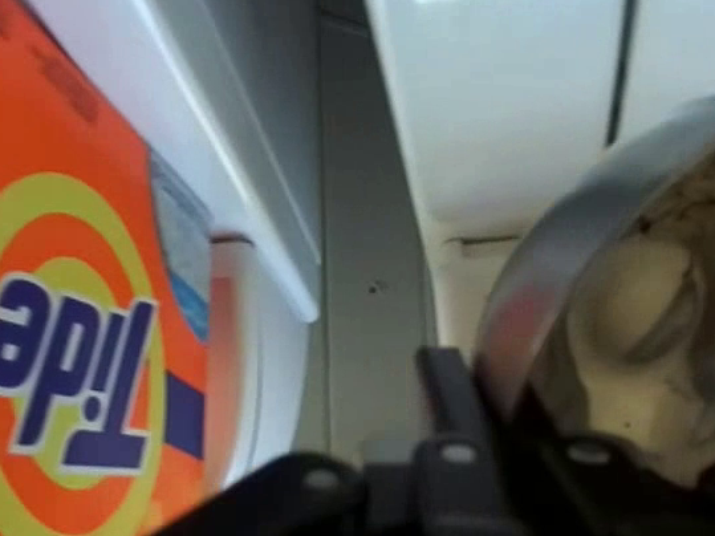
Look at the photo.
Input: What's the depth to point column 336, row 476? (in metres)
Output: 0.119 meters.
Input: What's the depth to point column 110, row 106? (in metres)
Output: 0.352 meters.
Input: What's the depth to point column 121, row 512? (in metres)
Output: 0.327 meters.
